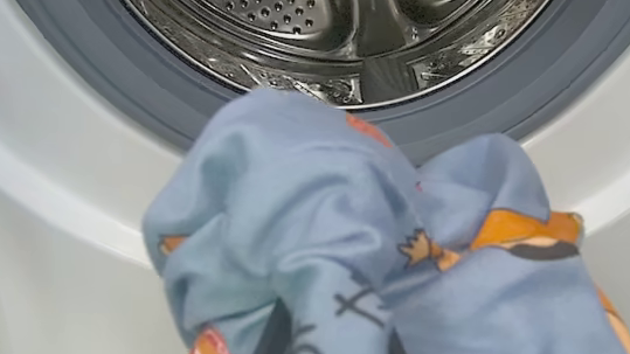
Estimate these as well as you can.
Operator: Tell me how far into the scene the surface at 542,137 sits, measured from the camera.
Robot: 31.1 centimetres.
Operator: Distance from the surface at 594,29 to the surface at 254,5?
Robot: 40.3 centimetres.
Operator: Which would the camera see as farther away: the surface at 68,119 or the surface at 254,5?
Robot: The surface at 254,5.
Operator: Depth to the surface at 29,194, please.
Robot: 31.1 centimetres.
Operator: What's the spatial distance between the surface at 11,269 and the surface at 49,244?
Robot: 3.3 centimetres.
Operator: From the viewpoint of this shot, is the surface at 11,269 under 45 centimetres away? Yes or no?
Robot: Yes.
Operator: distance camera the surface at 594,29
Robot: 27.4 centimetres.
